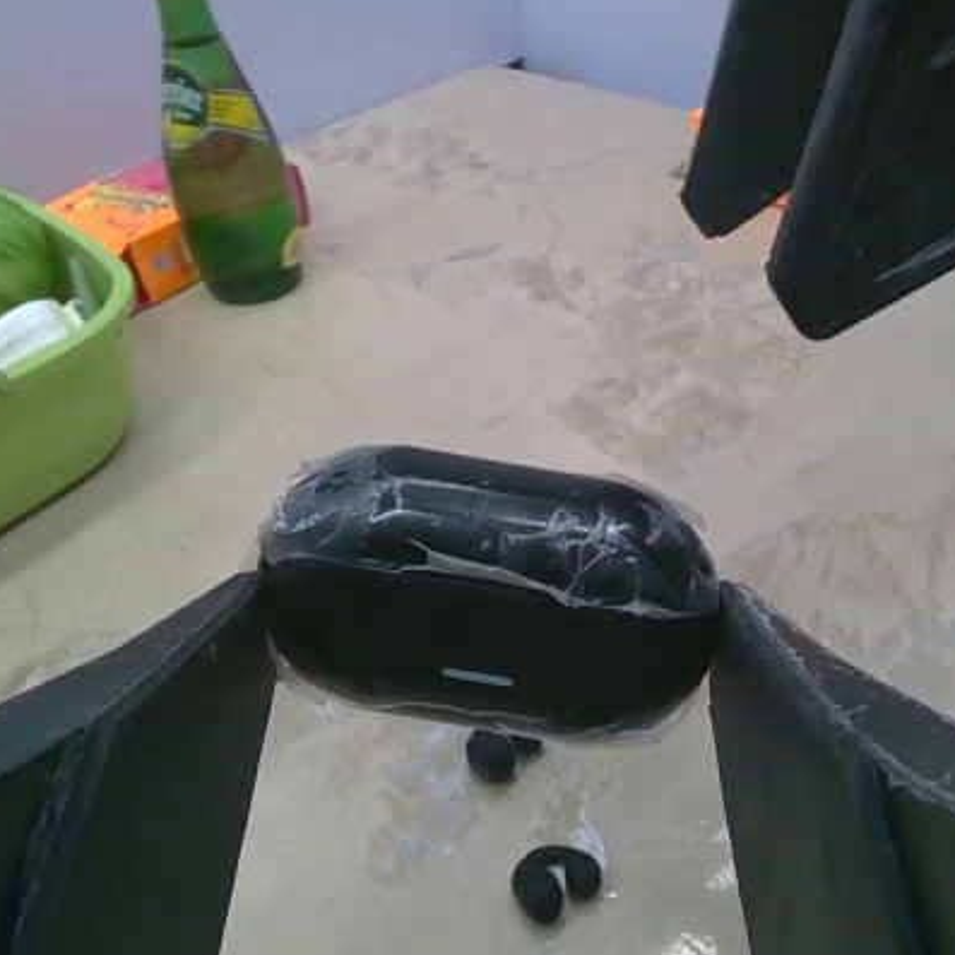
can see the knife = 0
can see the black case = 1
